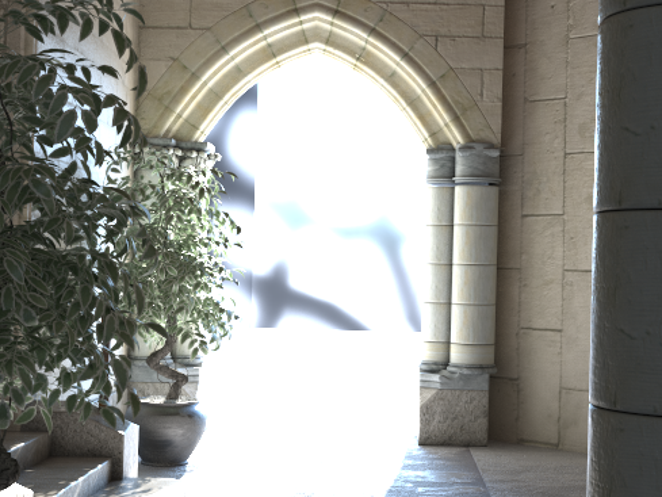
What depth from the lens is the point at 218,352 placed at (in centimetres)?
1314

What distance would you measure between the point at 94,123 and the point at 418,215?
6395 mm

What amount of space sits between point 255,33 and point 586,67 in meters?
1.93

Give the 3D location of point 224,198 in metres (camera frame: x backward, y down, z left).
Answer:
(-8.90, -0.37, 0.78)

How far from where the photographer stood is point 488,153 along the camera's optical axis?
22.8 ft

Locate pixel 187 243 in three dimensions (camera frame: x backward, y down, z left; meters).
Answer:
(-6.02, -0.03, 0.71)

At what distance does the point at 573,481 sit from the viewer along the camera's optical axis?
576cm

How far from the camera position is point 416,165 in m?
8.85

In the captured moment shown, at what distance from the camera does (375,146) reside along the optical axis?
8.87m

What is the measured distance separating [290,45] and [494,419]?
2556 millimetres

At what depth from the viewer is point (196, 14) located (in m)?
7.06

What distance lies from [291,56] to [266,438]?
2275 mm

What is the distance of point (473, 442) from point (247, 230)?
9.03 feet

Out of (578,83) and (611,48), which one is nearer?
(611,48)

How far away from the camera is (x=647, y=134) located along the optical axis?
52.5 inches

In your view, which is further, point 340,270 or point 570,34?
point 340,270

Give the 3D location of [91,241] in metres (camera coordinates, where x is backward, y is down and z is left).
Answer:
(-3.06, -0.02, 0.60)

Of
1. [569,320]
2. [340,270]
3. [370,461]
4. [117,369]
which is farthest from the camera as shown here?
[340,270]

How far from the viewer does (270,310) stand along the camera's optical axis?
8868 mm

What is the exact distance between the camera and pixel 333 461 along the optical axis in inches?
247

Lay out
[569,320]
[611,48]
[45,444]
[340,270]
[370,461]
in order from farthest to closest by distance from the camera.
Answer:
[340,270] > [569,320] > [370,461] > [45,444] > [611,48]

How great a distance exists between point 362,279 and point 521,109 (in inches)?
87.4
